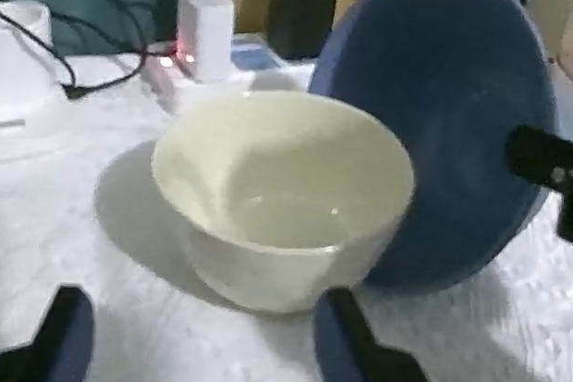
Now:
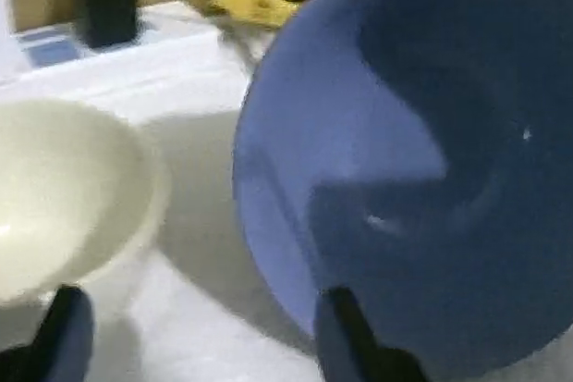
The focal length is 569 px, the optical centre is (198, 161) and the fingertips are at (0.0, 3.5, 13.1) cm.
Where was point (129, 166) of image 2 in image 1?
[384, 157]
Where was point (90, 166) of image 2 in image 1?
[340, 154]
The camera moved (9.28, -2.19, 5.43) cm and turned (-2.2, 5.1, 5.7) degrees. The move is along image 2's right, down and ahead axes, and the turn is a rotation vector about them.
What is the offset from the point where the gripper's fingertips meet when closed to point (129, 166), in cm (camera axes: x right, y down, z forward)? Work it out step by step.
Same point in image 1: (384, 157)
Lens distortion: small
With the camera's turn undone = (384, 157) rotated by (2.2, -5.1, -5.7) degrees = (327, 120)
Shift in x = 327 − 129 = 198 px
Pixels from centre = 327 − 198 = 129 px
Depth = (focal length × move right − pixels from centre × move ahead) ÷ shift = (569 × 9.28 − 129 × 5.43) ÷ 198 = (5280.32 − 700.47) ÷ 198 = 4579.85 ÷ 198 = 23.1 cm
Right of the camera = (x − centre x) × depth ÷ focal length = (129 − 198) × 23.1 ÷ 569 = -2.8 cm
Down from the camera = (y − centre y) × depth ÷ focal length = (166 − 161) × 23.1 ÷ 569 = 0.2 cm
Offset = (right, down, depth) − fingertips = (-2.8, 0.2, 23.1) − (0.0, 3.5, 13.1) = (-2.8, -3.3, 10.0) cm
Between the fingers? no
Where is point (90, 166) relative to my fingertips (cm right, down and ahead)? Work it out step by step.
Same point in image 1: (340, 154)
Lens distortion: small
With the camera's turn undone = (340, 154) rotated by (2.2, -5.1, -5.7) degrees = (285, 121)
Shift in x = 285 − 90 = 195 px
Pixels from centre = 285 − 198 = 87 px
Depth = (focal length × move right − pixels from centre × move ahead) ÷ shift = (569 × 9.28 − 87 × 5.43) ÷ 195 = (5280.32 − 472.41) ÷ 195 = 4807.91 ÷ 195 = 24.7 cm
Right of the camera = (x − centre x) × depth ÷ focal length = (90 − 198) × 24.7 ÷ 569 = -4.7 cm
Down from the camera = (y − centre y) × depth ÷ focal length = (166 − 161) × 24.7 ÷ 569 = 0.2 cm
Offset = (right, down, depth) − fingertips = (-4.7, 0.2, 24.7) − (0.0, 3.5, 13.1) = (-4.7, -3.3, 11.6) cm
Between the fingers? no
